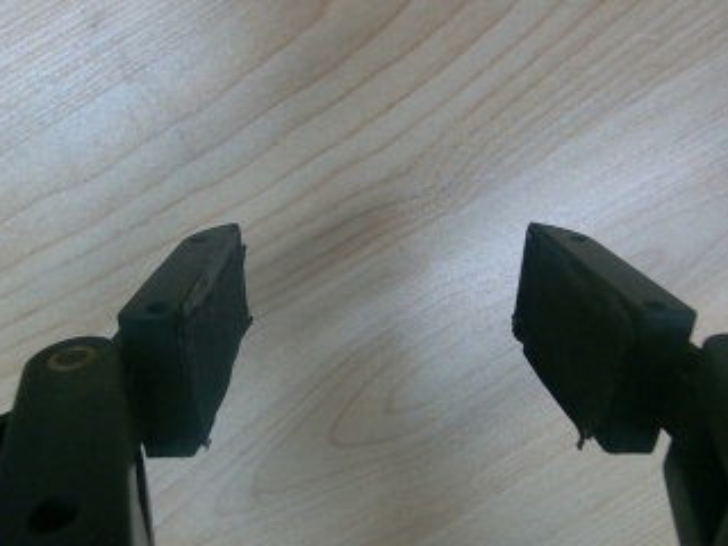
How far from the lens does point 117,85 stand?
147mm

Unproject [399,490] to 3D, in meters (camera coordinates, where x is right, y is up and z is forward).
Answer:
(0.012, -0.073, 0.166)

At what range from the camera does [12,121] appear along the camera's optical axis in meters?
0.145

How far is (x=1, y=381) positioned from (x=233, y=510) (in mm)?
85

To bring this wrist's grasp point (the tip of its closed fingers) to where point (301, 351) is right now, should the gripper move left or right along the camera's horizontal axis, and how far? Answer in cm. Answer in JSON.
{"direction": "left", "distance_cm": 2.2}

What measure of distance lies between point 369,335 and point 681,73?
131 millimetres

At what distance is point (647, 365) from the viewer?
0.077 metres

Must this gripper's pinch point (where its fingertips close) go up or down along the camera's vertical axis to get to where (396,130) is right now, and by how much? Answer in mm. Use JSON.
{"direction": "up", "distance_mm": 40}

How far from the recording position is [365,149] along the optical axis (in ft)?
0.507

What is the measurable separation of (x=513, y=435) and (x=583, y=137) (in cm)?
10.1

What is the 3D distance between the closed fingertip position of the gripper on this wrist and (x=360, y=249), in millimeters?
50

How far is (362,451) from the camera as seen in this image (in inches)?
6.43

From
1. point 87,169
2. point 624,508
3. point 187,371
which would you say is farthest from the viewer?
point 624,508

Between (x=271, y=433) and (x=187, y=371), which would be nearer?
(x=187, y=371)

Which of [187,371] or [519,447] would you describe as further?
[519,447]

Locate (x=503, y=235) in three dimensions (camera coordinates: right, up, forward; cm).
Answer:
(4.5, 1.2, 16.1)

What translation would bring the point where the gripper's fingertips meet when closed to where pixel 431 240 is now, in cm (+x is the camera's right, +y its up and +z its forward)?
(2.0, 0.6, 5.1)

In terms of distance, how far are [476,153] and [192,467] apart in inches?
5.39

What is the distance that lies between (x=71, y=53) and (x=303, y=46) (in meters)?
0.069

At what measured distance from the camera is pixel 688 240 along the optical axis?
166 millimetres

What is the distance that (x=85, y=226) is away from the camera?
0.150 metres

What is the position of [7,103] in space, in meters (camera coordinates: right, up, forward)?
(-0.107, 0.051, 0.144)

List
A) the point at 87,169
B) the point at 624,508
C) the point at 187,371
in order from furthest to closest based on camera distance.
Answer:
the point at 624,508 > the point at 87,169 > the point at 187,371

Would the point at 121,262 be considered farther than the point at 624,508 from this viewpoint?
No

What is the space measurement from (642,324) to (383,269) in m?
0.092

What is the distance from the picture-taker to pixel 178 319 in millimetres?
74

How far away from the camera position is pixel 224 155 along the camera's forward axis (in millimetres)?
151
